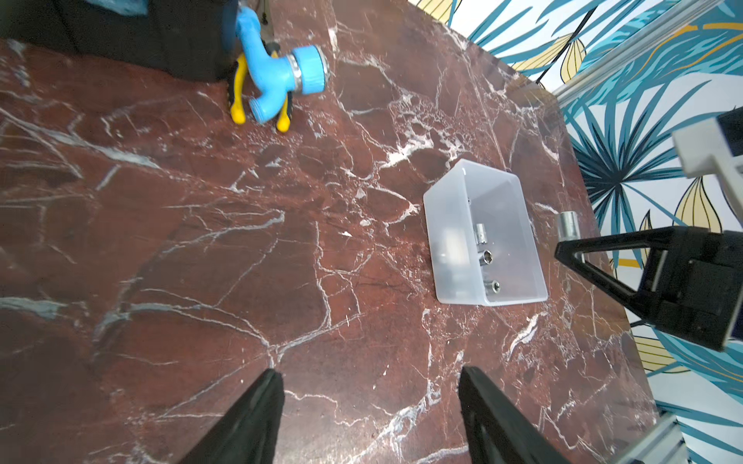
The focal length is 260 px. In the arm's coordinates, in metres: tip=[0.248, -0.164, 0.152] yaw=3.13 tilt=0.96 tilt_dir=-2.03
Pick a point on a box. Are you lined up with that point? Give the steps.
Box: at (442, 224)
Where the gripper would land if lowered straight down: (278, 354)
Gap right in the picture ≈ 0.160 m
Gap up in the picture ≈ 0.124 m
Picture right, in the arm's axes = (cos(yaw), sin(yaw)) = (cos(3.13), sin(3.13)) = (-1.000, 0.012)
Picture up, in the arm's axes = (-sin(yaw), cos(yaw)) = (-0.012, -1.000)
Move = gap right × picture right + gap up × picture up = 0.160 × (-1.000, 0.012) + 0.124 × (-0.012, -1.000) = (-0.161, -0.122) m
Goal = tip + move = (0.248, -0.164) + (-0.161, -0.122) = (0.087, -0.286) m
Distance to move = √((-0.161)² + (-0.122)²) = 0.202 m
Lined up (within 0.02 m)? 0.202 ≥ 0.02, so no
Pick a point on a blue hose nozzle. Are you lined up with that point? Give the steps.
Blue hose nozzle: at (281, 73)
Where the gripper would land if lowered straight down: (278, 354)
Gap right in the picture ≈ -0.033 m
Gap up in the picture ≈ 0.222 m
Picture right, in the arm's axes = (cos(yaw), sin(yaw)) = (cos(3.13), sin(3.13)) = (-1.000, 0.012)
Picture up, in the arm's axes = (-sin(yaw), cos(yaw)) = (-0.012, -1.000)
Move = gap right × picture right + gap up × picture up = -0.033 × (-1.000, 0.012) + 0.222 × (-0.012, -1.000) = (0.030, -0.222) m
Goal = tip + move = (0.248, -0.164) + (0.030, -0.222) = (0.278, -0.386) m
Distance to move = √(0.030² + (-0.222)²) = 0.224 m
Lined up (within 0.02 m)? 0.224 ≥ 0.02, so no
